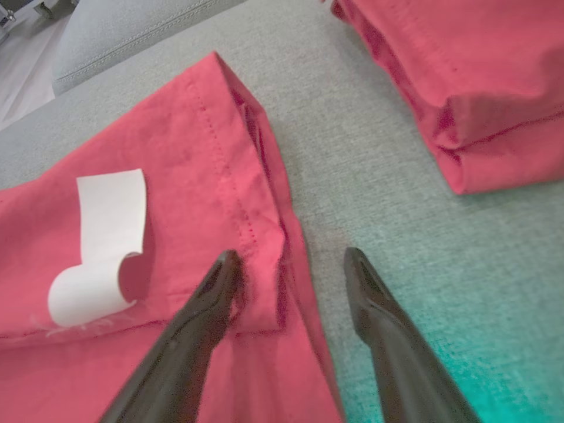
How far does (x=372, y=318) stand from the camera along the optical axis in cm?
7.7

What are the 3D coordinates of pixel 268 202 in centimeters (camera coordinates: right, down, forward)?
(-0.5, -0.3, 11.1)

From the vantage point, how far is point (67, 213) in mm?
134

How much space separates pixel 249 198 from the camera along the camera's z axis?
0.11 meters

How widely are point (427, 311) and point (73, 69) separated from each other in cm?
54.9

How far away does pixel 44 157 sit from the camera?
199 mm

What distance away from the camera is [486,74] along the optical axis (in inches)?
3.46

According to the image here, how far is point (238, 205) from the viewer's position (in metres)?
0.12

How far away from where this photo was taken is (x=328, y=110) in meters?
0.14

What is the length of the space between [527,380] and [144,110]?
0.548 feet

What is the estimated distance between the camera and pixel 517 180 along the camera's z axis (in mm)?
89

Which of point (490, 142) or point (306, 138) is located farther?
point (306, 138)

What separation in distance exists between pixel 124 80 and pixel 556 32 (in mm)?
249

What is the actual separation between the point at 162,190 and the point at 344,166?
7.8cm

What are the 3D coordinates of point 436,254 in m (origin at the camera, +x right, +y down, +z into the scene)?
(0.049, 0.014, 0.090)

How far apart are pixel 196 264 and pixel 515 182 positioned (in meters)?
0.11

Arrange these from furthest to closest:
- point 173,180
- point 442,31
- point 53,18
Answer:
point 53,18, point 173,180, point 442,31

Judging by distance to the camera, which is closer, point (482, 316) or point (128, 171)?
point (482, 316)

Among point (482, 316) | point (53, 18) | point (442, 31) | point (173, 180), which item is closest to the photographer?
point (482, 316)

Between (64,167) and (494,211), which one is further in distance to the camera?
(64,167)

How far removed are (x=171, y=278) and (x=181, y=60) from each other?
0.17 m

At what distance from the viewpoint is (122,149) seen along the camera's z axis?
0.13 m

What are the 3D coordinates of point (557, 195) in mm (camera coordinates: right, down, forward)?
(87, -5, 88)
